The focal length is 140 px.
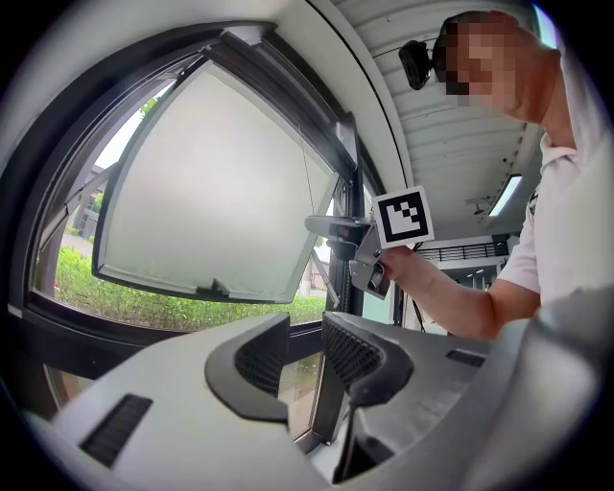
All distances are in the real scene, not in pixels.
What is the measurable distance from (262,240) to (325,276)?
32.8 centimetres

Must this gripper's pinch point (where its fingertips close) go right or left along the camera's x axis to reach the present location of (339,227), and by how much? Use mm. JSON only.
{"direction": "right", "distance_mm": 42}

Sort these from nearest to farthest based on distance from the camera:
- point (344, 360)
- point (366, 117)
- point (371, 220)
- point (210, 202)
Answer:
point (344, 360) → point (371, 220) → point (210, 202) → point (366, 117)

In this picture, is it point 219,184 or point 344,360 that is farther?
point 219,184

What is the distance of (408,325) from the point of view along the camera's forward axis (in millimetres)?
2025

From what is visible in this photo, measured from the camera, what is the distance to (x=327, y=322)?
0.308ft

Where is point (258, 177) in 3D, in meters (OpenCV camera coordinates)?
(-0.180, -0.255, 0.515)

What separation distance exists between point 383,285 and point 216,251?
506mm

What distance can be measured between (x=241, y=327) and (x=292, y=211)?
62.4 centimetres

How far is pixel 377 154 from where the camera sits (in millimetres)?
1336

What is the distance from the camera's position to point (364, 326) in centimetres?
7.2

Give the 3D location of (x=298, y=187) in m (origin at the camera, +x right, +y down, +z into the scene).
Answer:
(-0.031, -0.267, 0.656)

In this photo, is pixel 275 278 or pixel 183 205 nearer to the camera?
pixel 183 205

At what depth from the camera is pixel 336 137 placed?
58.8 cm

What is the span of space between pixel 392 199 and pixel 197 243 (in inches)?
20.84

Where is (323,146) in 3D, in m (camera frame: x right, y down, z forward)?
(0.087, -0.462, 0.604)

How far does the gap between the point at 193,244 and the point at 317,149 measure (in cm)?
66.8

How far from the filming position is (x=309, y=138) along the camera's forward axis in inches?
22.74

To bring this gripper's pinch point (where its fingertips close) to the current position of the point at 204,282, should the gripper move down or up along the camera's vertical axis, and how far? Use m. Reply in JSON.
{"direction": "down", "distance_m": 0.084}

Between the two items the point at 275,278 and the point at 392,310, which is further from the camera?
the point at 392,310

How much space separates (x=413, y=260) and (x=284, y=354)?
0.670 ft

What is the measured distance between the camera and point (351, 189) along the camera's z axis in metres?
0.71

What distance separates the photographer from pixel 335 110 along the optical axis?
93.6 centimetres

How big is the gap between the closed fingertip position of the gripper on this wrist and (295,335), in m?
0.28

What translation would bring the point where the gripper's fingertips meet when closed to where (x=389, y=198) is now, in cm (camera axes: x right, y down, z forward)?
(9.2, -10.6, 4.2)

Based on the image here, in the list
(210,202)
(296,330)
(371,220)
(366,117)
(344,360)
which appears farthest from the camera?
(366,117)

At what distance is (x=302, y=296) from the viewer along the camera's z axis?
0.73 metres
